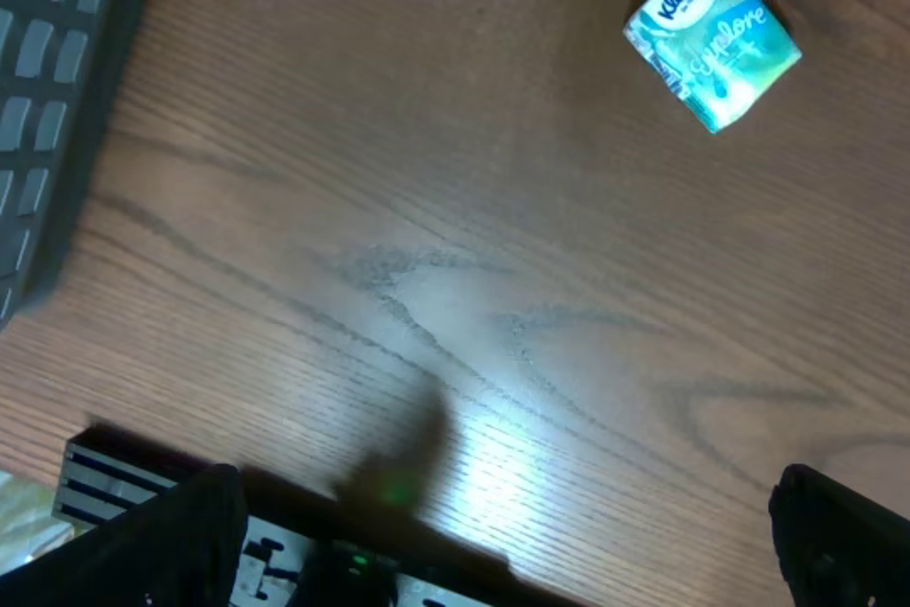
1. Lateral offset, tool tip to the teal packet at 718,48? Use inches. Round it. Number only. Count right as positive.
+4
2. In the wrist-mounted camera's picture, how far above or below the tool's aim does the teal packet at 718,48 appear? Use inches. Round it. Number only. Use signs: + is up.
+3
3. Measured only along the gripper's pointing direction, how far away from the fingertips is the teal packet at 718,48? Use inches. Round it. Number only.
9
